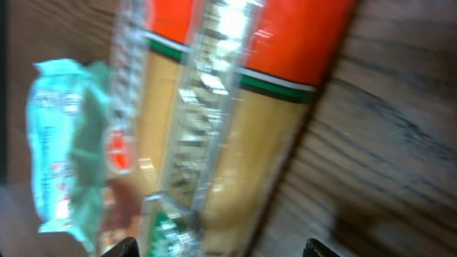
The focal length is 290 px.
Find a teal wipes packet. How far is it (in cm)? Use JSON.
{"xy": [68, 98], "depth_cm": 16.5}
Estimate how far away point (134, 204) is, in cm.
11.8
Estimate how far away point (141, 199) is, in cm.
11.4
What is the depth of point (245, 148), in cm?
8.9
